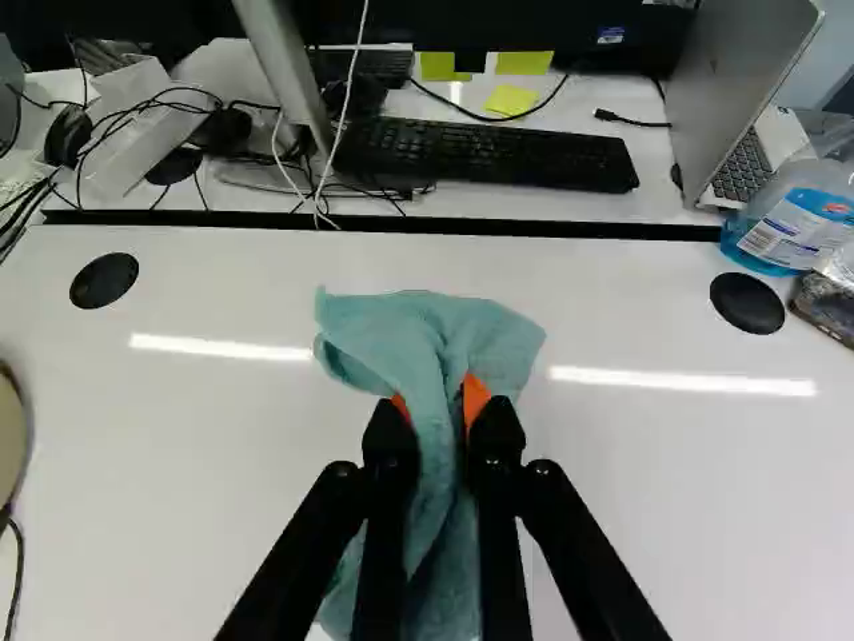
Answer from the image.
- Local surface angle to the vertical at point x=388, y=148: 87 degrees
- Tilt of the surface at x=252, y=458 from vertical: 90 degrees
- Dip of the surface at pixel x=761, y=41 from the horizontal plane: 84 degrees
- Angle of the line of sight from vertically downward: 28 degrees
